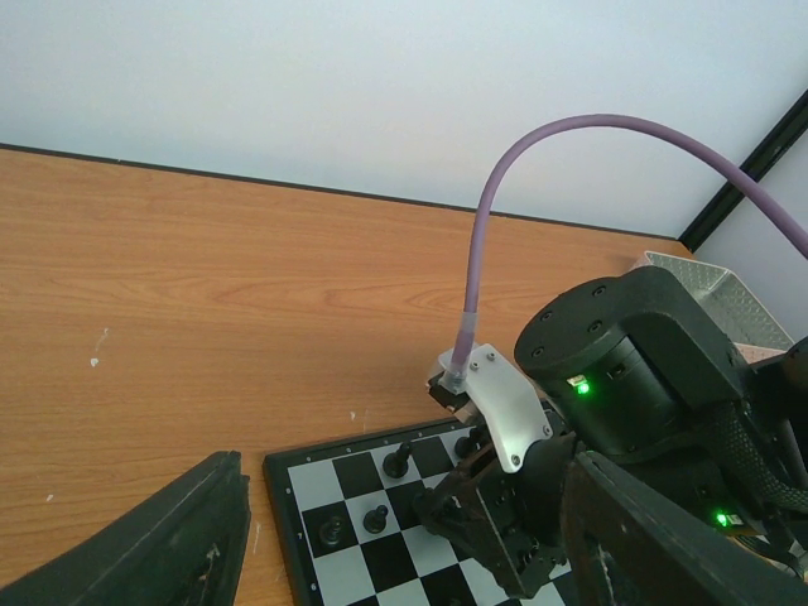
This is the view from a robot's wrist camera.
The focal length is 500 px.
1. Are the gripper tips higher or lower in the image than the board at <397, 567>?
Higher
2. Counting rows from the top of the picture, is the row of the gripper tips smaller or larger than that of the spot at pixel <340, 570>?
Smaller
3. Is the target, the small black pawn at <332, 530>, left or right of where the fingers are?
Left
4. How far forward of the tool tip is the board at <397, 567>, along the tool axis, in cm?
15.0 cm
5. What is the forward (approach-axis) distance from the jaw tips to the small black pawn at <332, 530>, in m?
0.162 m
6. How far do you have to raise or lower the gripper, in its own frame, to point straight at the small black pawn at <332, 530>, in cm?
20.2 cm down
